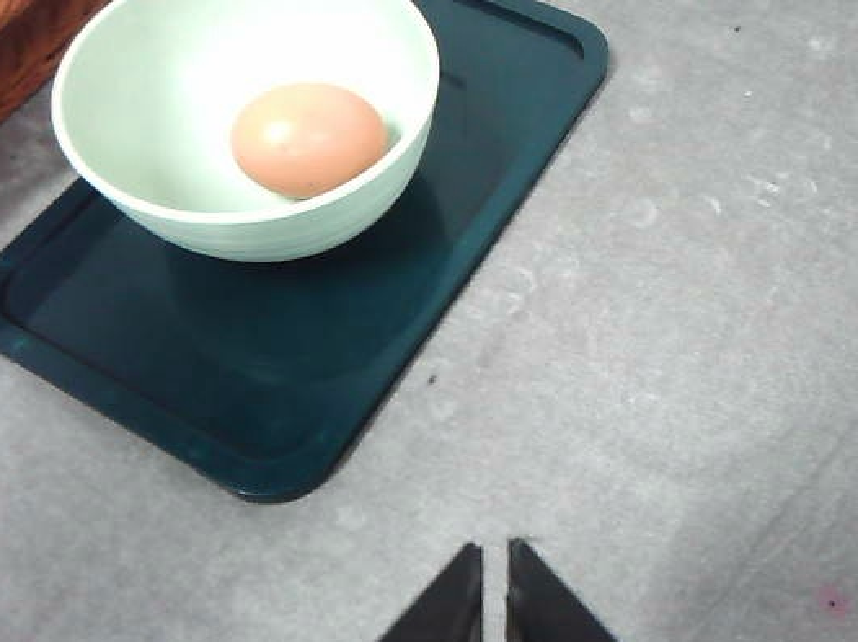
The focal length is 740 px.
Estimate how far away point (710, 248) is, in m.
0.31
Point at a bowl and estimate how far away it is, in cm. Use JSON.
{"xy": [155, 80], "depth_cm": 28.6}
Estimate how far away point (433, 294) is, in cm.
28.8
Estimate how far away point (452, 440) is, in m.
0.27
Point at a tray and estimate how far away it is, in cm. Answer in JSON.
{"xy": [253, 370], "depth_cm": 27.5}
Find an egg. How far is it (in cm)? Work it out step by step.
Pixel: (304, 139)
Edge pixels: (241, 169), (371, 104)
Size in pixels = √((371 - 241)² + (169 - 104)²) = 145 px
Physical size ≈ 5.5 cm
Depth = focal length · physical size / size in pixels = 740 · 5.5 / 145 = 28.1 cm
